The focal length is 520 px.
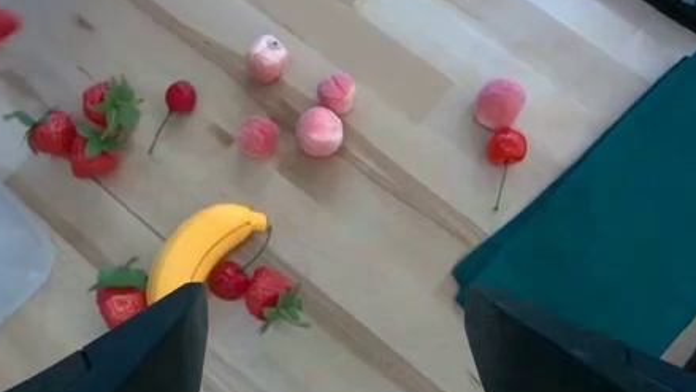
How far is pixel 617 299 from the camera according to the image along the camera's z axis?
1.122 ft

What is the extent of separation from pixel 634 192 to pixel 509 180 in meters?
0.08

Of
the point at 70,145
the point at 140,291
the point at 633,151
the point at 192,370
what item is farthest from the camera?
the point at 633,151

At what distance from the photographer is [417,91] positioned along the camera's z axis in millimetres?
381

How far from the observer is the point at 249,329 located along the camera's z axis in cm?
33.4

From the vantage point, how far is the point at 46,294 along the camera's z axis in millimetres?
333

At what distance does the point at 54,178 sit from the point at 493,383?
1.154 feet

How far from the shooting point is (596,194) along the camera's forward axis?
0.36 metres

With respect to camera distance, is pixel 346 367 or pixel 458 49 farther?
pixel 458 49

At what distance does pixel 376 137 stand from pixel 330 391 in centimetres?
17.5

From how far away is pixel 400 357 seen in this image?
334mm

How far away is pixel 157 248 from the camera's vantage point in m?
0.34

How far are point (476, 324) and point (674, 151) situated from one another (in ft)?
1.08

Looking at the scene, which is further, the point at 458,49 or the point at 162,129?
the point at 458,49

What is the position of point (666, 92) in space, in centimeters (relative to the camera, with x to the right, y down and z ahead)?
(21.8, -7.0, 37.7)

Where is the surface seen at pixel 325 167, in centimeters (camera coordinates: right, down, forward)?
(-1.6, -2.0, 36.4)

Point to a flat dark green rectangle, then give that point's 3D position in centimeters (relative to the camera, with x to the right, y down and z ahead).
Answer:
[638, 235], at (18.9, 2.6, 35.3)

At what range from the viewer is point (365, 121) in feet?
1.23
